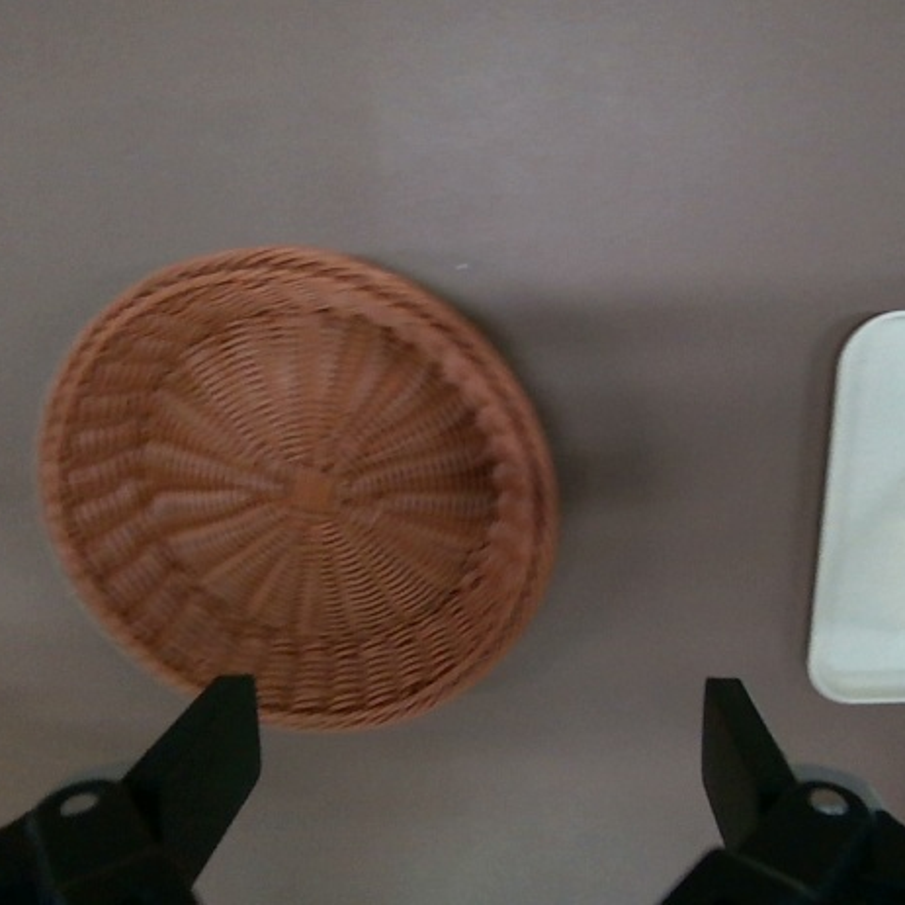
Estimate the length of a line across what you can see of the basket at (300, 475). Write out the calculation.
True size: about 29.0 cm
Opposite edges: (54, 385), (544, 585)
Size in the image = sqrt((544 - 54)^2 + (585 - 385)^2) = 529 px
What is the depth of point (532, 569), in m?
0.433
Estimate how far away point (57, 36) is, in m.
0.404
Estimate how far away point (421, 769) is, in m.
0.544
